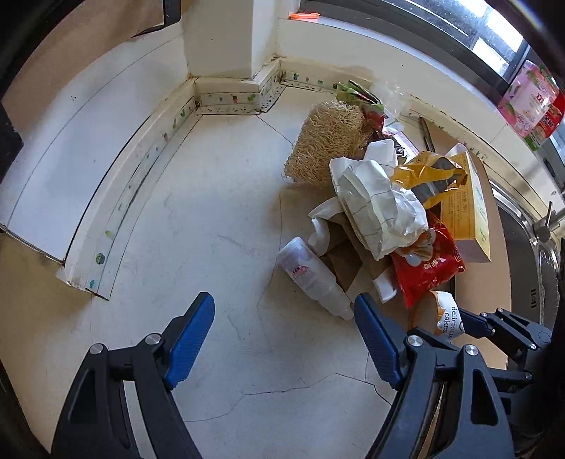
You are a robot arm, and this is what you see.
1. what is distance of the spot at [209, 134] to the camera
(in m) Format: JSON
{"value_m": 0.223}
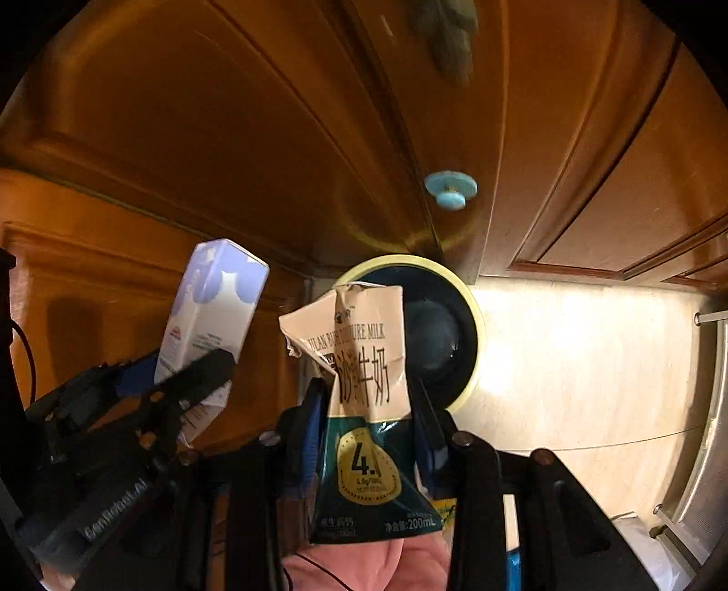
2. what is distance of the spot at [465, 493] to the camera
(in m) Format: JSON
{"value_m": 0.056}
